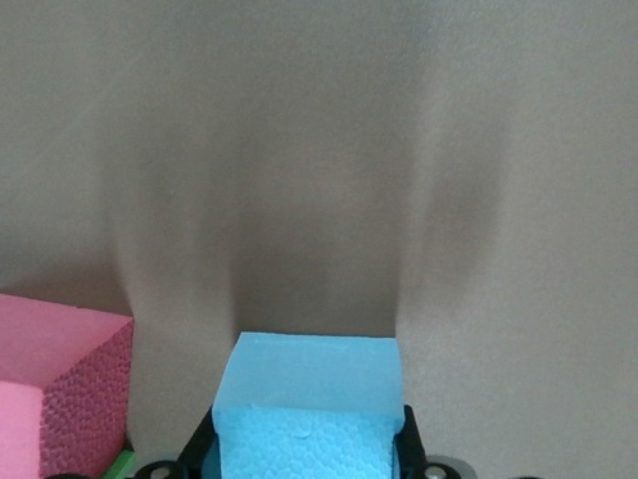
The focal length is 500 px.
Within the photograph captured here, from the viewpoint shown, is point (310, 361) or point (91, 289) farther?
point (91, 289)

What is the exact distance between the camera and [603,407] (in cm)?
18.5

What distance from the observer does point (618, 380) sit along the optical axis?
0.600 ft

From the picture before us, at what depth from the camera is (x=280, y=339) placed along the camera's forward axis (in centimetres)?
18.5

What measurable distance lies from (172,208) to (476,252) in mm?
114

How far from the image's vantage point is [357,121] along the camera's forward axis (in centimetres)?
17.6

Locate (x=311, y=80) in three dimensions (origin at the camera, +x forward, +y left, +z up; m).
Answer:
(0.175, 0.002, 0.055)

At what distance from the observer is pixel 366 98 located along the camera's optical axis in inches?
6.85

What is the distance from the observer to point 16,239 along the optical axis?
0.647 ft

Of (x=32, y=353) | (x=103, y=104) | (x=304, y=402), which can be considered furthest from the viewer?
(x=103, y=104)

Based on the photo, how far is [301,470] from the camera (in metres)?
0.136

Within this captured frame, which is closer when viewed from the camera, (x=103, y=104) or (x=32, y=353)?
(x=32, y=353)

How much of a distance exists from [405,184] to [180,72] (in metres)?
0.088

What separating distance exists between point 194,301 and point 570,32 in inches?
6.45

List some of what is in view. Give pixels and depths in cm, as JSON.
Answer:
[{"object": "light blue block", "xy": [304, 461], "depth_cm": 13.6}]

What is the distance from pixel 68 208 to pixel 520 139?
0.168 m

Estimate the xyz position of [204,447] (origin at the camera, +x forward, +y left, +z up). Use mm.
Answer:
(131, 30, -55)

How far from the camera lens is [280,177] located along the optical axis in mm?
182
